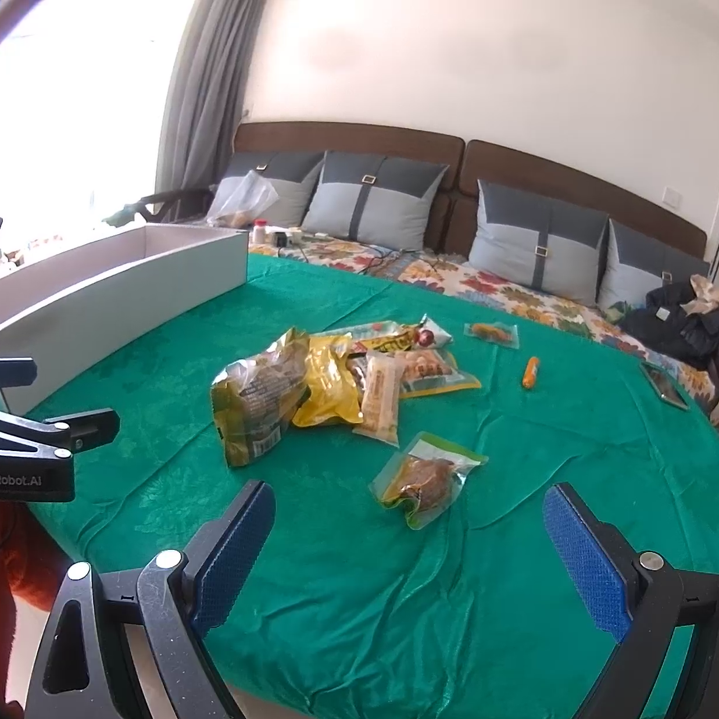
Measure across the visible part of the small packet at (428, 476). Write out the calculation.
True span ~ 6.1 cm
Endpoints: (399, 452), (456, 499)
Apparent span = sqrt((456 - 399)**2 + (499 - 452)**2) = 74 px
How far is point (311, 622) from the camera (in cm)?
17.1
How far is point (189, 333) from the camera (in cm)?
42.4
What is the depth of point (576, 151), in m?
1.276
